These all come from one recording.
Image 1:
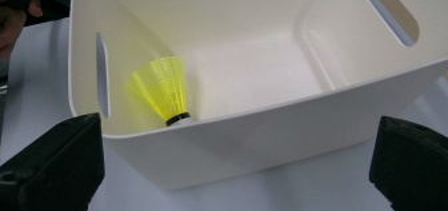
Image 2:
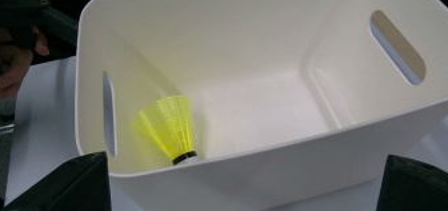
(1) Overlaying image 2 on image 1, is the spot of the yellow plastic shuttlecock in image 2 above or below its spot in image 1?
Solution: below
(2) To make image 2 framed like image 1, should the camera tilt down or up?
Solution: down
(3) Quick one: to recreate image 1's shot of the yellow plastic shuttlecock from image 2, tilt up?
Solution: no
